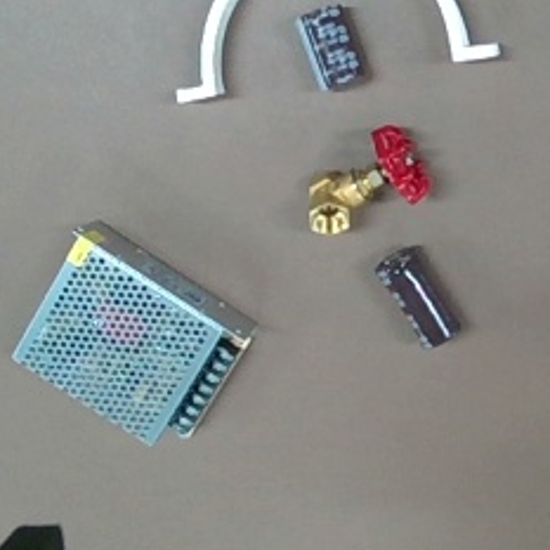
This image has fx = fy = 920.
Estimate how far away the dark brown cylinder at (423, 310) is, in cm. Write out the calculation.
Physical size ~ 6.4 cm
Opposite edges: (394, 254), (441, 344)
Size in pixels = sqrt((441 - 394)**2 + (344 - 254)**2) = 102 px
Depth = focal length * physical size / size in pixels = 920 * 6.4 / 102 = 57.7 cm
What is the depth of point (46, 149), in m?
0.604
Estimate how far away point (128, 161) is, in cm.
60.0
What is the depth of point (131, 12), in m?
0.581
